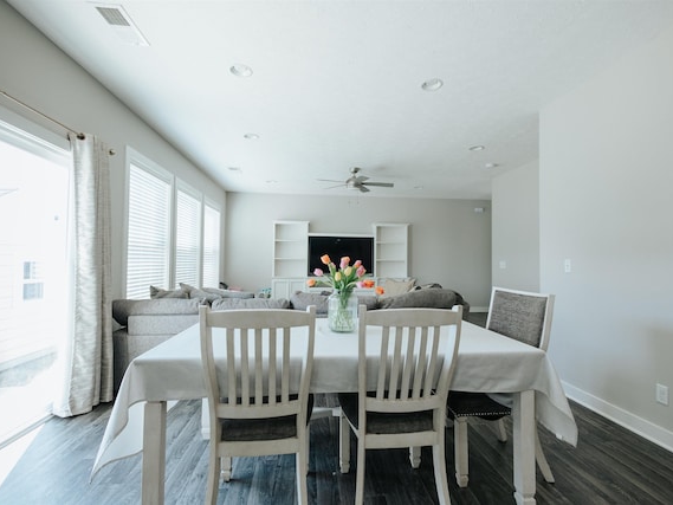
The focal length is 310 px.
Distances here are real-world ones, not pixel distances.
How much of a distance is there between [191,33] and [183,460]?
261 cm

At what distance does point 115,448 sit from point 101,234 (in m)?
1.70

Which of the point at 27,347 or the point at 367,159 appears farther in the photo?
the point at 367,159

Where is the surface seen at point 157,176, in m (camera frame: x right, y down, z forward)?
(-2.13, -0.91, 3.85)

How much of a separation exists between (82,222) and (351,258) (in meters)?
4.99

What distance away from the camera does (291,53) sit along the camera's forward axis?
2222mm

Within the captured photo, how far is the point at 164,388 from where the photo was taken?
1294 mm

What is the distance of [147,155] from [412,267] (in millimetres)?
5443

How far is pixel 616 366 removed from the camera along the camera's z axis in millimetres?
2239

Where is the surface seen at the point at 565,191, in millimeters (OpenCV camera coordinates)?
(2032, -544, 2696)

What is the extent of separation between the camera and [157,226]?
3924 mm

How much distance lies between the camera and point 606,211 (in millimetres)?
2327

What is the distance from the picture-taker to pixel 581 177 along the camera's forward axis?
8.34ft

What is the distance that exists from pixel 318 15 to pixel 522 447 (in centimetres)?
254

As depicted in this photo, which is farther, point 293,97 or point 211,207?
point 211,207

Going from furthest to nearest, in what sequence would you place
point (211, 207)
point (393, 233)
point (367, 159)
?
point (393, 233), point (211, 207), point (367, 159)

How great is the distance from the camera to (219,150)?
14.1 feet

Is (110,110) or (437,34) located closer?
(437,34)

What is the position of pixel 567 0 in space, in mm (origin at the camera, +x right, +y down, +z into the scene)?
(1273, -1388, 1680)

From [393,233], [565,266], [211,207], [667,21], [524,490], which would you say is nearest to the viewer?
[524,490]

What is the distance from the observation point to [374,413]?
1407 millimetres

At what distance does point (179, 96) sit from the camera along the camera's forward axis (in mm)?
2880

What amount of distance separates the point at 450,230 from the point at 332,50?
584 cm
